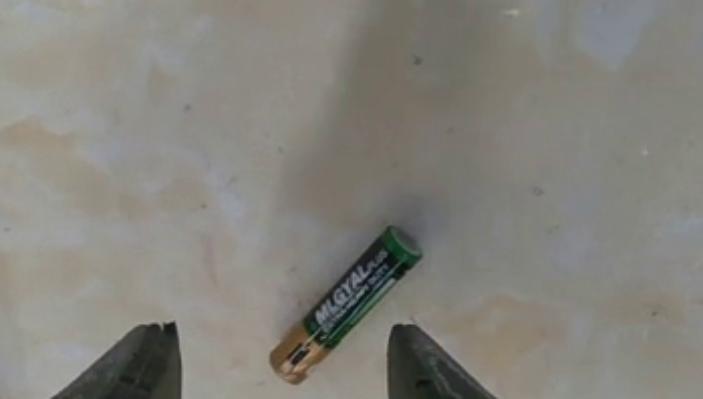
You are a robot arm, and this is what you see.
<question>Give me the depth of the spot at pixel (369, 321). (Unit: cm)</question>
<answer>~19.5 centimetres</answer>
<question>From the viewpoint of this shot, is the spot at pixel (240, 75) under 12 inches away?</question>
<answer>yes</answer>
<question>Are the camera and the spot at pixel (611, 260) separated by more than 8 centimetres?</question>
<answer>yes</answer>
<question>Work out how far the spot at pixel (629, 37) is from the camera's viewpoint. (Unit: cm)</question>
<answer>~16.8 centimetres</answer>
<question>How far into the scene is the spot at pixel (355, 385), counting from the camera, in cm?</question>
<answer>~20.0 centimetres</answer>
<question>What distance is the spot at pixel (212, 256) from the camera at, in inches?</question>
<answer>~7.8 inches</answer>
